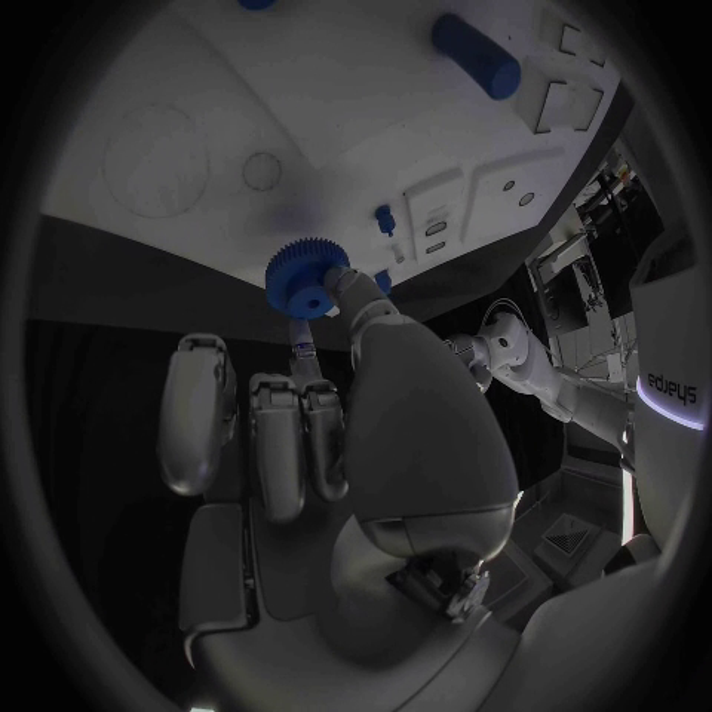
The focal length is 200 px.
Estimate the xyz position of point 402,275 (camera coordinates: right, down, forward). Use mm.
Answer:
(79, -97, 286)

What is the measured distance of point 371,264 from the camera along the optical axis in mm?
236

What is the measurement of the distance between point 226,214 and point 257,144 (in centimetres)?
4.8

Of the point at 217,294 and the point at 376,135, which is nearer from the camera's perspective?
the point at 376,135

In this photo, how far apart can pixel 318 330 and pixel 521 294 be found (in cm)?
144.4

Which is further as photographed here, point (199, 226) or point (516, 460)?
point (516, 460)

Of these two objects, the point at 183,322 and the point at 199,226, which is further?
the point at 183,322

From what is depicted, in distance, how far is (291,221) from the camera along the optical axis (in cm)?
13.7

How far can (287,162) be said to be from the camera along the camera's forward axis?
0.307 ft

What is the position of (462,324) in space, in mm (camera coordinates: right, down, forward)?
(712, -159, 1153)

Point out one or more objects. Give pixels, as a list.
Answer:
- board (165, 104)
- gear (307, 276)

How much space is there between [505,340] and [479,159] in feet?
0.899

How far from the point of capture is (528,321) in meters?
1.017

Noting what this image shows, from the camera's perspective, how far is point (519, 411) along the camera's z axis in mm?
949

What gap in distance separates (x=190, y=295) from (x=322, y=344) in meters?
0.369

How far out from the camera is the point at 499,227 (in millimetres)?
205

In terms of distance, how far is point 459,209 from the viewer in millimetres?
165

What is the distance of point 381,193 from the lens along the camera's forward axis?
0.138m
